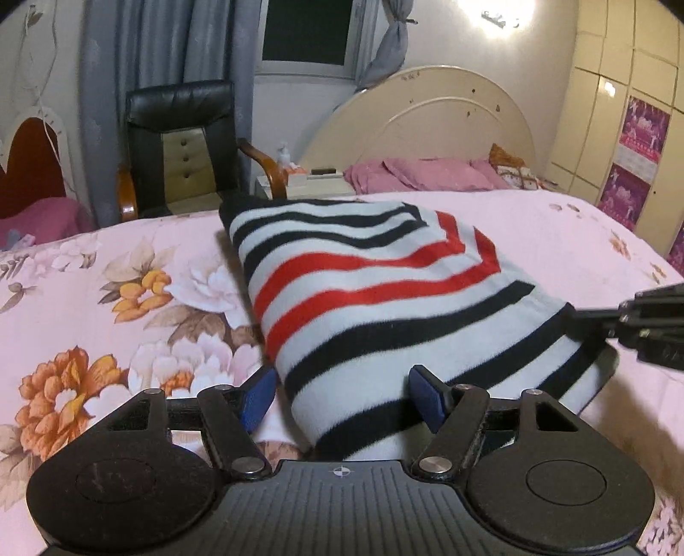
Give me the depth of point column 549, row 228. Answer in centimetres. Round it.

47 centimetres

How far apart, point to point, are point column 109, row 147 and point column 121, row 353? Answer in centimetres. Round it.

132 centimetres

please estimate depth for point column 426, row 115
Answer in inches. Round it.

61 inches

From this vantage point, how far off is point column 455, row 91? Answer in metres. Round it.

1.52 metres

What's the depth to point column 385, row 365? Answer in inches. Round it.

6 inches

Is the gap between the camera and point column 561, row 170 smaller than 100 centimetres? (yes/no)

no

